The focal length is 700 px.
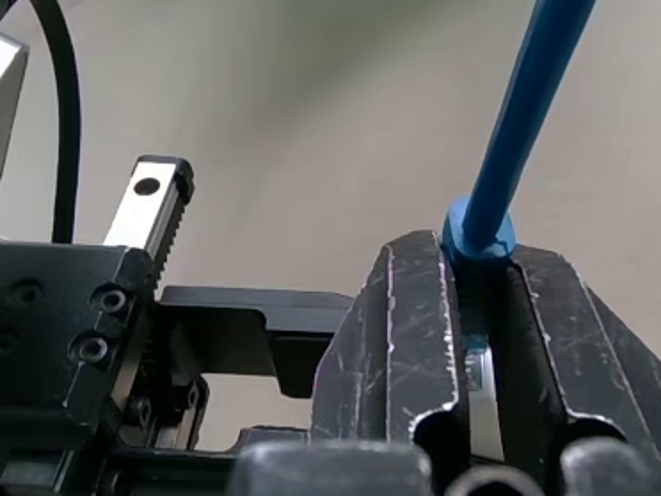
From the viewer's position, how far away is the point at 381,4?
229 mm

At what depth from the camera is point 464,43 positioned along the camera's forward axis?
0.639 ft

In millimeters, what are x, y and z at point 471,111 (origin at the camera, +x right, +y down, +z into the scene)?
(38, -37, 184)

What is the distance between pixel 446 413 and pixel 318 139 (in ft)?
0.57

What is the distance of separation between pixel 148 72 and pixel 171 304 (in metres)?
0.23

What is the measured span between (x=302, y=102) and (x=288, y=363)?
0.12 metres

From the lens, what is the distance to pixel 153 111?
32.2 cm

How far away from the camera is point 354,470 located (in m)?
0.05

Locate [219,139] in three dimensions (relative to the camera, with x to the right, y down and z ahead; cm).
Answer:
(-4.2, -4.2, 27.4)

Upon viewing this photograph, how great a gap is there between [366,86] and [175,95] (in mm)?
122

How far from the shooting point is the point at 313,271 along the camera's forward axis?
207 millimetres

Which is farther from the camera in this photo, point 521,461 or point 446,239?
point 446,239

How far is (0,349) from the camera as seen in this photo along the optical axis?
4.42 inches

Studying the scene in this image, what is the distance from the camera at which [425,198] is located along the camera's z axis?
18.5cm

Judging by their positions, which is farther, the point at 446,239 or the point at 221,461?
the point at 221,461

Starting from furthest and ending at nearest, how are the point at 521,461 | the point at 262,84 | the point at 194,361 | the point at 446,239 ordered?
the point at 262,84
the point at 194,361
the point at 446,239
the point at 521,461

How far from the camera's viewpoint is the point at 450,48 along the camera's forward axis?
19.8 cm
